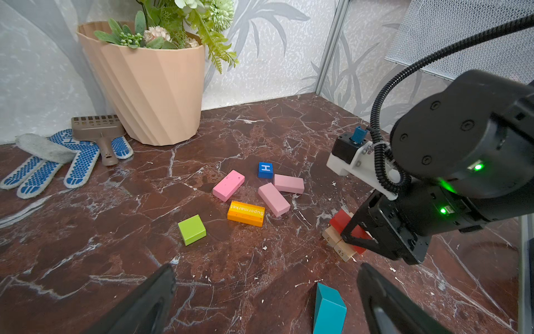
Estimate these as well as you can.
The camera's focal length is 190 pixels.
Query: To have a horizontal scan of the image reach the green cube at pixel (x=192, y=227) before the red block at pixel (x=340, y=219), should it begin at the right or left edge?
Result: left
Query: To guard the orange block at pixel (x=247, y=213) against a sideways collision with the red block at pixel (x=340, y=219), on which side of the orange block at pixel (x=247, y=213) should a bumper go, left or right?
Result: right
Query: If I pad the canvas so the beige flowerpot ends up centred, which side needs the extra padding, left or right?
Result: left
Query: A robot computes the horizontal offset from the beige flowerpot to the orange block at pixel (x=247, y=213) in image pixels, with x increasing rightward. Is that offset negative or positive?
Result: positive
